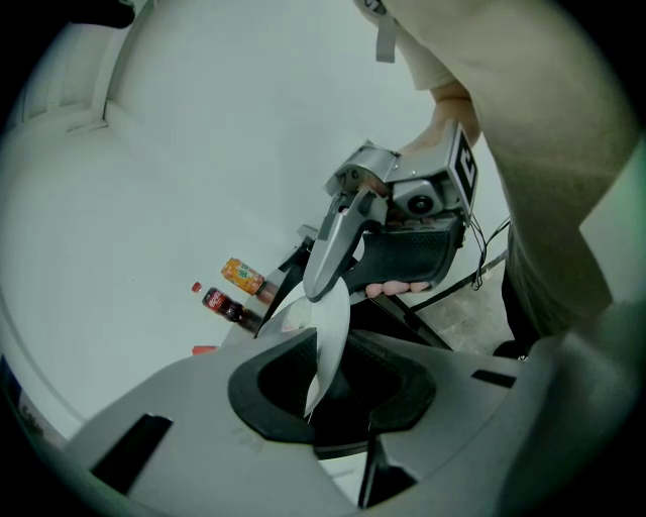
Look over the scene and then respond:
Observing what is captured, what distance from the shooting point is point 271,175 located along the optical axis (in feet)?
1.788

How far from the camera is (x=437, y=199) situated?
0.086 m

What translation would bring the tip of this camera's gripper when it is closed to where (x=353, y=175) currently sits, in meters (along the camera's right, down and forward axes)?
(0.019, -0.129, 0.021)

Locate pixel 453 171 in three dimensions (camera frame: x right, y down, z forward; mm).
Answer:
(75, -50, 67)

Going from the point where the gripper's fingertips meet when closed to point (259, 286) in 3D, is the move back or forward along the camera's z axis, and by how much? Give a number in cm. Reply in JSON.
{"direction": "forward", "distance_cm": 28.3}

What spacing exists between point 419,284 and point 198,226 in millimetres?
795

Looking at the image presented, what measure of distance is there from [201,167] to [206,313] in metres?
0.627

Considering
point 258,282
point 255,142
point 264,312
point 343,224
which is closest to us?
point 343,224

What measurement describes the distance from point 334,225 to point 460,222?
0.347ft

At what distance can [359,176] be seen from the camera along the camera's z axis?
0.126m

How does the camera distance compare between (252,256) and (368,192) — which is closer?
(368,192)

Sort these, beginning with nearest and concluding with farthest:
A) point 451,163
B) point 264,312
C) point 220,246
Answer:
point 451,163
point 264,312
point 220,246

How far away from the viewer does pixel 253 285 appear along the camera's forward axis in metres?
0.383

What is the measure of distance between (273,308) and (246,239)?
1.837ft

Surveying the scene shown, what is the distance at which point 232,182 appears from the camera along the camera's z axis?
0.562 meters

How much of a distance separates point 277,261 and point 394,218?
68.5 cm

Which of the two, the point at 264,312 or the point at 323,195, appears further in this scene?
the point at 323,195

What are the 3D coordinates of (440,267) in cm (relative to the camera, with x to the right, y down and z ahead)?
(8.6, 0.8, 9.8)

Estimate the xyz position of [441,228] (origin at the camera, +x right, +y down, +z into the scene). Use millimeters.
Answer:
(91, -22, 101)

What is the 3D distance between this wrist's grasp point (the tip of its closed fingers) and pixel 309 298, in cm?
3.4

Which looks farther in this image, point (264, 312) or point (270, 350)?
point (264, 312)

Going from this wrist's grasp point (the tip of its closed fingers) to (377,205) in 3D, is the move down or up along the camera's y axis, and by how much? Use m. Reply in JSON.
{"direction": "up", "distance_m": 0.099}

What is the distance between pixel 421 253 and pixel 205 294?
47.9 centimetres

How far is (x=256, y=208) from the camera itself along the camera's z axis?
626 millimetres

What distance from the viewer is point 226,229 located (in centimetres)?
63.4

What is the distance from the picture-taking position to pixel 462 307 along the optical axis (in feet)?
2.515

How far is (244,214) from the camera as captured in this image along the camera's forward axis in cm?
64.5
